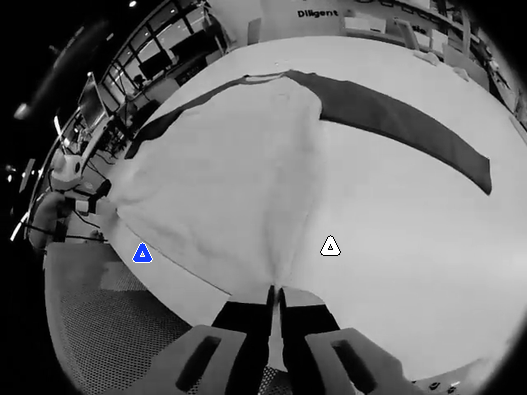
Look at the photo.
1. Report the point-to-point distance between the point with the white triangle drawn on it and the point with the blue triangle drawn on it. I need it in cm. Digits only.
24.2
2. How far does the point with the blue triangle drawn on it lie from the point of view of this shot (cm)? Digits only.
19.1
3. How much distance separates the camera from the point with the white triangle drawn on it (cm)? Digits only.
14.0
